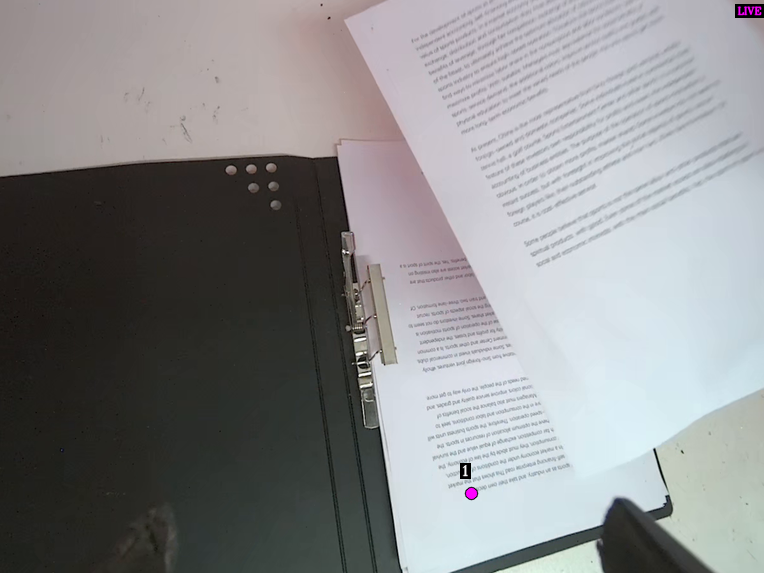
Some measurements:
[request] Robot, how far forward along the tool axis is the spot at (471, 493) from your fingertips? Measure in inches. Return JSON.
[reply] {"estimate_in": 6}
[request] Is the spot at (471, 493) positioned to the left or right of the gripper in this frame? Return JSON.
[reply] {"estimate": "right"}
